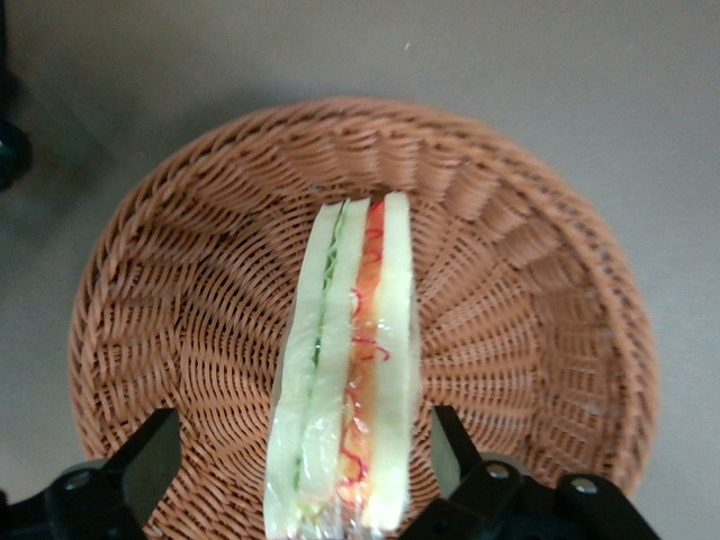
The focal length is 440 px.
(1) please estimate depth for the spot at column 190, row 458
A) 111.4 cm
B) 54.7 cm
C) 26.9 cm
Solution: C
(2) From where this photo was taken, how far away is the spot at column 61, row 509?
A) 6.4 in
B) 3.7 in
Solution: B
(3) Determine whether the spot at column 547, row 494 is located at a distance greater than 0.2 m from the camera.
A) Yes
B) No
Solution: B
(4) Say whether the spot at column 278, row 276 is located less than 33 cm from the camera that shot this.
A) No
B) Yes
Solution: B
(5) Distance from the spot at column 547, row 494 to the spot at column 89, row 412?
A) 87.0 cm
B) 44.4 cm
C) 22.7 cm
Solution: C
